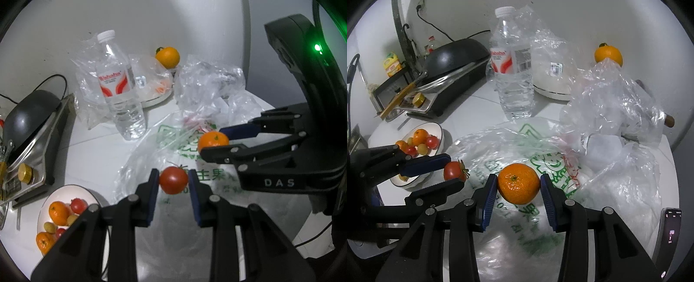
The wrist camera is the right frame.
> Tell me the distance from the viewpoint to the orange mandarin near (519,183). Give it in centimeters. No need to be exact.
11 centimeters
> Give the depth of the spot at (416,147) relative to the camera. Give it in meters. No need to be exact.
0.27 meters
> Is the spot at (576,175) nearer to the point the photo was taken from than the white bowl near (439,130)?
Yes
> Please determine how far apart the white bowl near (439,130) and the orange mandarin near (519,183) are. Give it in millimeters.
238 millimeters
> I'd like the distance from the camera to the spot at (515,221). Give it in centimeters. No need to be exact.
15 centimeters
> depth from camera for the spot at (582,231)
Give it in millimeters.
52 millimeters
